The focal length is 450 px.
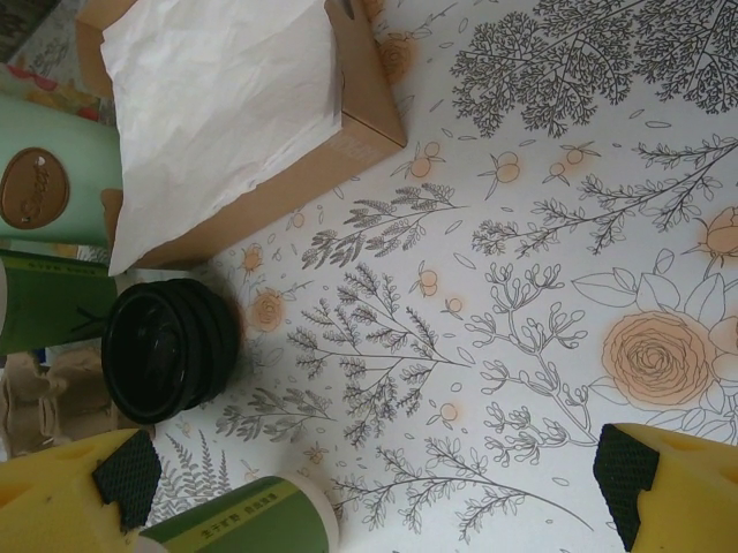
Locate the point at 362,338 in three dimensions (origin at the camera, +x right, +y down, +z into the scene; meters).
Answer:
(-0.006, 0.036, 0.261)

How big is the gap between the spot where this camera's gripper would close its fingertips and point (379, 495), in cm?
18.1

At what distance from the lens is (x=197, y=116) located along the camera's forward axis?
28.1 centimetres

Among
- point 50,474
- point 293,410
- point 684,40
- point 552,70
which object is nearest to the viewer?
point 50,474

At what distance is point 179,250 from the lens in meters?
0.290

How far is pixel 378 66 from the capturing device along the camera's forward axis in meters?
0.250

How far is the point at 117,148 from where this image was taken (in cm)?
35.3

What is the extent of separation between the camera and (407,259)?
0.808 feet

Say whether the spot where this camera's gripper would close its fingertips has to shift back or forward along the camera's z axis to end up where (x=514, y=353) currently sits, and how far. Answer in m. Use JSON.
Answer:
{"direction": "forward", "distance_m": 0.121}

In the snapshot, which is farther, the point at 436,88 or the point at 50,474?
the point at 436,88

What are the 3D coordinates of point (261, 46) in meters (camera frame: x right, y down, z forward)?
(-0.063, -0.129, 0.252)

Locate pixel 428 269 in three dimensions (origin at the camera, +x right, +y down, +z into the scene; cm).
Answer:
(3.0, -0.4, 24.0)

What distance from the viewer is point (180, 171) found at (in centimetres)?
28.0

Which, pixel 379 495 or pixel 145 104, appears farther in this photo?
pixel 145 104

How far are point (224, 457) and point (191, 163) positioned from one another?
0.673 feet

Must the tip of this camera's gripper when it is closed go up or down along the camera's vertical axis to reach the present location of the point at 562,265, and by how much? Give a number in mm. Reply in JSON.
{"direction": "up", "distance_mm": 40}

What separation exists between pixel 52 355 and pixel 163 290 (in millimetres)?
203

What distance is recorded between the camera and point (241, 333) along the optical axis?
0.315 m

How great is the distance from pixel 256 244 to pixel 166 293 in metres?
0.066

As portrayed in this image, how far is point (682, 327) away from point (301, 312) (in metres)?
0.200

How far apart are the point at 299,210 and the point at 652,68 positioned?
0.199m

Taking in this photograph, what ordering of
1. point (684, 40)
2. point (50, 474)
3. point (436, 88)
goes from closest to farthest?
point (50, 474) → point (684, 40) → point (436, 88)

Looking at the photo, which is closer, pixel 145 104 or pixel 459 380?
pixel 459 380

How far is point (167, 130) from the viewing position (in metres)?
0.300

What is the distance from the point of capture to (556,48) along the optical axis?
208 mm

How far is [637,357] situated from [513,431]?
65 mm

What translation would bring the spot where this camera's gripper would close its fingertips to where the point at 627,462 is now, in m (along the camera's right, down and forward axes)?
(0.047, 0.000, -0.009)
